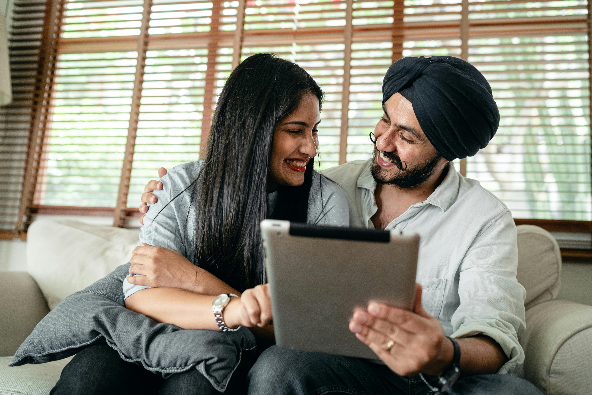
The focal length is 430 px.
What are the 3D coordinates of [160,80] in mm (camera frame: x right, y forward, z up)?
(-747, 2357, 645)

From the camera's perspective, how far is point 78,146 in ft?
8.03

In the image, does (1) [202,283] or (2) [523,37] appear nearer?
(1) [202,283]

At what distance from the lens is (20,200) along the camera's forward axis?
7.92 feet

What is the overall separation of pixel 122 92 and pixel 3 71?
57 centimetres

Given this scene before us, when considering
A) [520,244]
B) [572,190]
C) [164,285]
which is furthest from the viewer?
[572,190]

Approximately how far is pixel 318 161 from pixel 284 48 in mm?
898

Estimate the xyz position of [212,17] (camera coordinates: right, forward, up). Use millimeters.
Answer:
(-456, 2342, 984)

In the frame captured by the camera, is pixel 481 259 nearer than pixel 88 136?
Yes

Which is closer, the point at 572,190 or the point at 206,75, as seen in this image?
the point at 572,190

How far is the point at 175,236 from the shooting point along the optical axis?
1.15 metres

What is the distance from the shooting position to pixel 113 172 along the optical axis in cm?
237

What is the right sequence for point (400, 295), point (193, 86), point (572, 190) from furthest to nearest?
point (193, 86) → point (572, 190) → point (400, 295)

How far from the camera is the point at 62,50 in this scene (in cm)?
253

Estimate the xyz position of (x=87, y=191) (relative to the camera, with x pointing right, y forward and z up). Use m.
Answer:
(-1.16, 2.38, 0.03)

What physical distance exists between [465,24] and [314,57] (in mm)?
750

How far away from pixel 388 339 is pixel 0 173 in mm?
2588

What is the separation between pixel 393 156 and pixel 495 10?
1182 millimetres

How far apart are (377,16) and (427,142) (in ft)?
3.66

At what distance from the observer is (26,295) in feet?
5.26

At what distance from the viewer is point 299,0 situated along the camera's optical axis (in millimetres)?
2270

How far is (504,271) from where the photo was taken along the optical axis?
3.61 ft

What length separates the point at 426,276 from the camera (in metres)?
1.22
